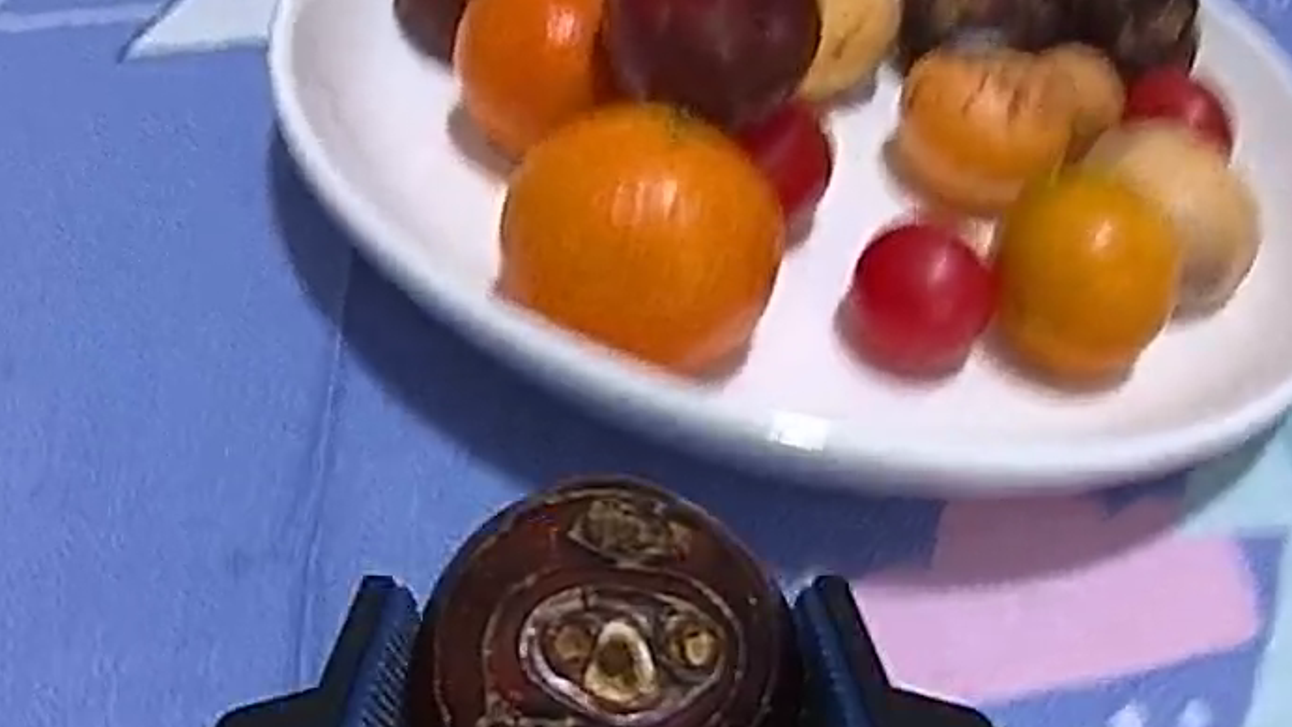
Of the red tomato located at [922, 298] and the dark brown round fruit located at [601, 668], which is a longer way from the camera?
The red tomato.
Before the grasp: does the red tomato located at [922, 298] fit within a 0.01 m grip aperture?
No.
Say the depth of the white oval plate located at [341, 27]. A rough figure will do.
0.25 m.
